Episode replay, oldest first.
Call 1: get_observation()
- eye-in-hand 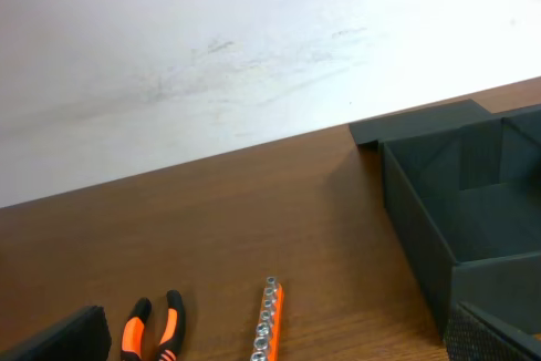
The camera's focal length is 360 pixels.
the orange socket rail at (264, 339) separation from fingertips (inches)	7
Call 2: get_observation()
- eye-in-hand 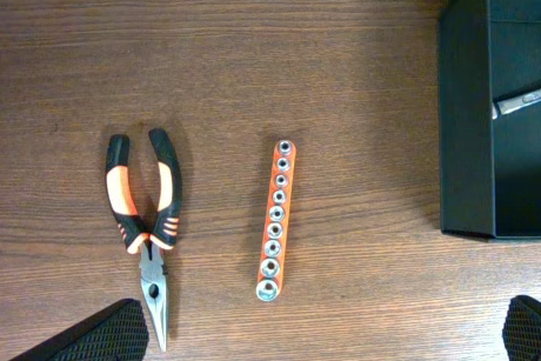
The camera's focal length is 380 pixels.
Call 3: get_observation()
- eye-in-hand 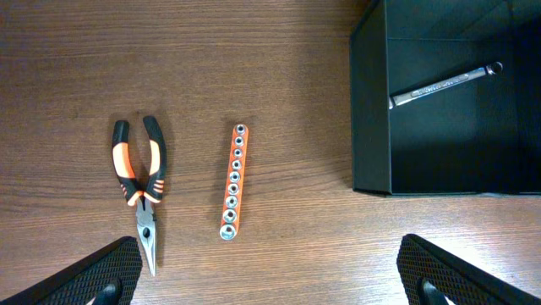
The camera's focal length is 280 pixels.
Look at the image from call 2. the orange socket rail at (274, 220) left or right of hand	left
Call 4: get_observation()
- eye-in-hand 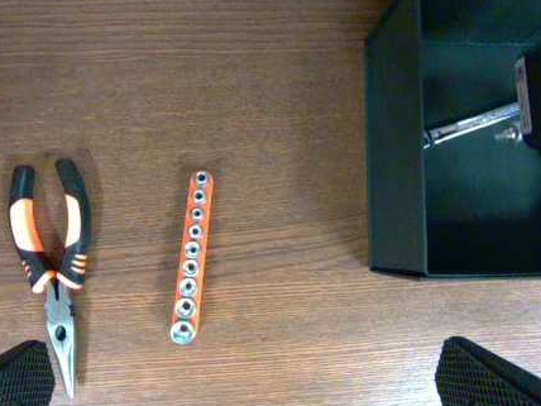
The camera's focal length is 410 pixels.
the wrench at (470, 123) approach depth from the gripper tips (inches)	9
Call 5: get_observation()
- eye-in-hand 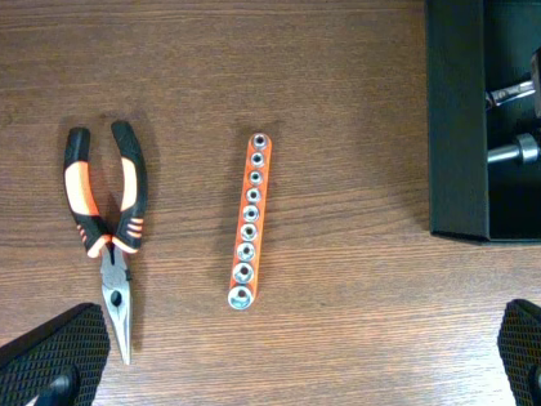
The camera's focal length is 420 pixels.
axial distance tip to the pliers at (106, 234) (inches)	7
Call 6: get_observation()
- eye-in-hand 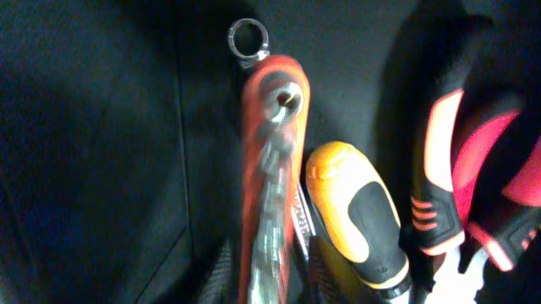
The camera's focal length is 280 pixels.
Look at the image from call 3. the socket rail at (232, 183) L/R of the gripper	left
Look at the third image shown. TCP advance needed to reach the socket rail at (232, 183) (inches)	7
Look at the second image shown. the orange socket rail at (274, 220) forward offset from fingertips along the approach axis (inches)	7
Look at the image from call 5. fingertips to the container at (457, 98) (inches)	8
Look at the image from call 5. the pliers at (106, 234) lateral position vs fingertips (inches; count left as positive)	+5
